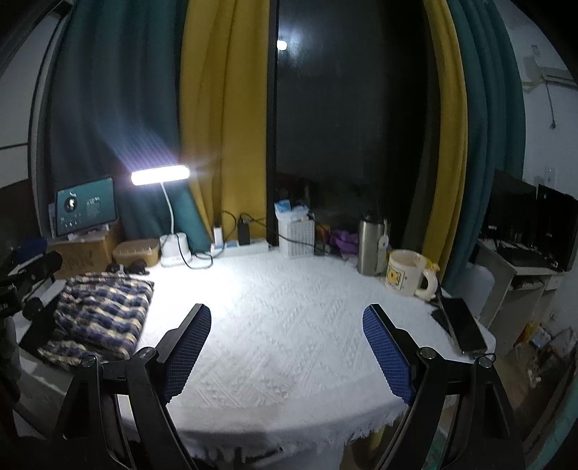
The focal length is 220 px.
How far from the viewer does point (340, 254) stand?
0.70 m

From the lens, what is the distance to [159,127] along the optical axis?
47.0 cm

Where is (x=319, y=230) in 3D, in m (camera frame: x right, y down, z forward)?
(0.108, -0.067, 0.762)

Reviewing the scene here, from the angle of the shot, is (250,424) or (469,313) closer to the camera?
(250,424)

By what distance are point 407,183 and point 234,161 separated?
0.66 m

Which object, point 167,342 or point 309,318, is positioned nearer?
point 167,342

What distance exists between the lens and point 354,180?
2.522 ft

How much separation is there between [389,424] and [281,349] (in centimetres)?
24.4

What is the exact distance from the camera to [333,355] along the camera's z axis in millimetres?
354

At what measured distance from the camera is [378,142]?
28.84 inches

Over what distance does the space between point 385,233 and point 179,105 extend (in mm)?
628

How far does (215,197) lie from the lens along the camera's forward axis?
685 millimetres

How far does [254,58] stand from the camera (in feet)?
1.45

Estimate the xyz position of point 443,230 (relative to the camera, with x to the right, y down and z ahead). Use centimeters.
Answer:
(56.7, -7.3, 68.1)

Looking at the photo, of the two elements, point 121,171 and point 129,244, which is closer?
point 121,171

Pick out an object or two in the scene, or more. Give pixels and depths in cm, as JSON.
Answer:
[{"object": "folded plaid pants", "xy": [105, 311], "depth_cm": 33.1}]

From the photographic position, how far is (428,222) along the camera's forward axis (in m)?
0.74

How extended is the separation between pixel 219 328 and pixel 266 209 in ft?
1.40
